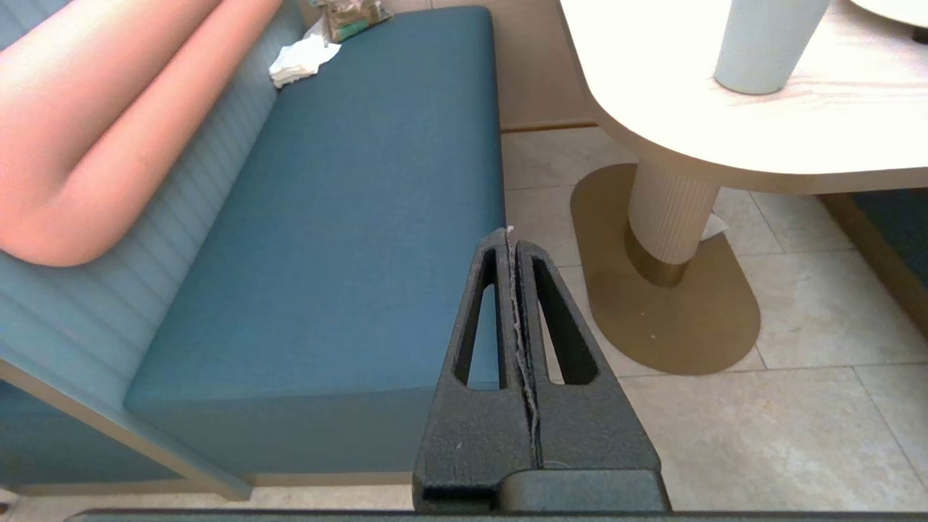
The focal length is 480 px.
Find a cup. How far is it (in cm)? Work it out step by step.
Location: (771, 26)
Endpoints: (725, 32), (803, 51)
Size in the image = √((803 − 725)² + (51 − 32)²) = 80 px
Real size ≈ 6.3 cm
Depth = focal length × real size / size in the image = 480 × 6.3 / 80 = 37.8 cm
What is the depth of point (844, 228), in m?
1.302
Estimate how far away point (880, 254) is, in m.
1.186
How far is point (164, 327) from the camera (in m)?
0.645
